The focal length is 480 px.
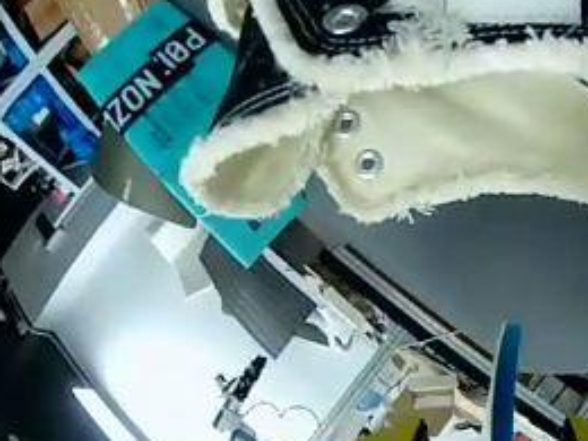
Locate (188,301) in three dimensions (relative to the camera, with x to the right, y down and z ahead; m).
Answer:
(-0.836, 0.591, 3.572)

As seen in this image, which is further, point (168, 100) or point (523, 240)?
point (168, 100)

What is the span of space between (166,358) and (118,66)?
327.7 cm

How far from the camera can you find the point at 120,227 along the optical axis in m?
3.93

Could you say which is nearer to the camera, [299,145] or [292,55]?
[292,55]

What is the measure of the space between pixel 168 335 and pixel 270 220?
10.119 feet

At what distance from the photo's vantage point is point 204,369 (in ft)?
11.11

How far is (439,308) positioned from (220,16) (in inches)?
25.34

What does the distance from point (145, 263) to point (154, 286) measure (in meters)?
0.21

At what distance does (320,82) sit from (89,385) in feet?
13.18

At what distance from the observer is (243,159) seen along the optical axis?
15.7 centimetres

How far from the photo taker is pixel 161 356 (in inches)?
137.07

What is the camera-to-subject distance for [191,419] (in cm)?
329.4

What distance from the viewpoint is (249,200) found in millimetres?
165

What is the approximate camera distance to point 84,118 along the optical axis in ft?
8.81

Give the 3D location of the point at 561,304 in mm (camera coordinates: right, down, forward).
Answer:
(220, 72, 347)

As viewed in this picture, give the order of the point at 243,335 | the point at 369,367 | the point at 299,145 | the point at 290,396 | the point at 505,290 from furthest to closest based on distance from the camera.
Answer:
the point at 243,335, the point at 290,396, the point at 369,367, the point at 505,290, the point at 299,145

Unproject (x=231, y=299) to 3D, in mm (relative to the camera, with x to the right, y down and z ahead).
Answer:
(-409, 479, 2972)

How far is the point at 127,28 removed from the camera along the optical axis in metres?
0.54

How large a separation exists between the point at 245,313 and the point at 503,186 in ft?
9.37

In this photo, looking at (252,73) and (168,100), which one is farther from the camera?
(168,100)

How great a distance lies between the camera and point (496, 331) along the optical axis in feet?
1.85

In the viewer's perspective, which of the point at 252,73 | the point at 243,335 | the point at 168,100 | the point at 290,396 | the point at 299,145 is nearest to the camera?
the point at 252,73
